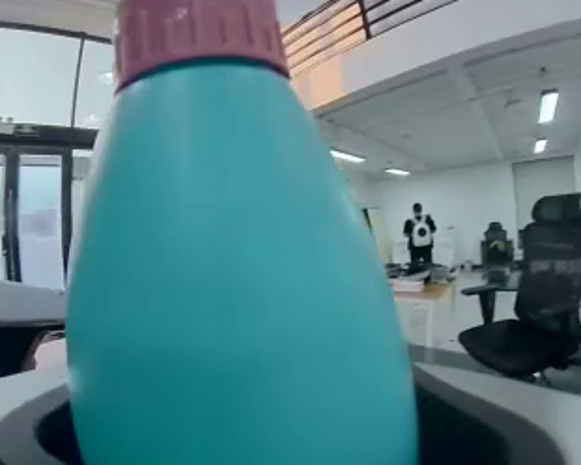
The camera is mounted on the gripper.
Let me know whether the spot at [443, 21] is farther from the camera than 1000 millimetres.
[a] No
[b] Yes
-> b
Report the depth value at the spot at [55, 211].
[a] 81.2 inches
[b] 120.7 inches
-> b
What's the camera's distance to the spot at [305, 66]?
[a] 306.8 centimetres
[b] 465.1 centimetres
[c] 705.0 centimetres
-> a
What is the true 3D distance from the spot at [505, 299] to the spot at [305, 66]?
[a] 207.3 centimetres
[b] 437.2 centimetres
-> b
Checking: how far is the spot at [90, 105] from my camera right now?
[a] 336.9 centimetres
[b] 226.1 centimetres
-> a
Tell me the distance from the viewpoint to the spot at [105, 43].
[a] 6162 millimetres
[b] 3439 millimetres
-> b
